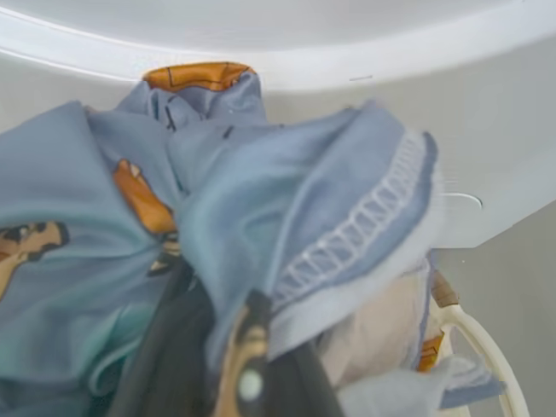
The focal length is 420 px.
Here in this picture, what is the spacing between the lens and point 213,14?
0.158m

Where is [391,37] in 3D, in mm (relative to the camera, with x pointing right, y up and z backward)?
(50, 75, -181)

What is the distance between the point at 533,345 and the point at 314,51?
1.187 feet

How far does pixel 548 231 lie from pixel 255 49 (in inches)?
16.89

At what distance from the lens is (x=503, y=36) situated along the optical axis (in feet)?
0.583

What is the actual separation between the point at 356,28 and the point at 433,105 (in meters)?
0.060

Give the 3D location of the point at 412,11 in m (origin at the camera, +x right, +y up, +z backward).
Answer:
(0.056, 0.083, -0.172)

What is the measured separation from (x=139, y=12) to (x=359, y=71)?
99 millimetres

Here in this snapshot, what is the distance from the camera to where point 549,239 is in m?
0.469

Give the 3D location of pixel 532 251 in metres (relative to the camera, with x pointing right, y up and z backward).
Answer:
(0.258, -0.042, -0.455)

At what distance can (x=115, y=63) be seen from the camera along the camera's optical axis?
16.4 cm

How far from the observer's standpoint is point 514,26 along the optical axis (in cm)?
17.6

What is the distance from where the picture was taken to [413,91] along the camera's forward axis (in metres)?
0.197

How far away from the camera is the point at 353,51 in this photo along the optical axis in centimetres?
18.3

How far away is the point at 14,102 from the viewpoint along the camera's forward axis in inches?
6.39

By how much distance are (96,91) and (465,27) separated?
16.0cm

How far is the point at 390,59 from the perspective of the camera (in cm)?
18.5
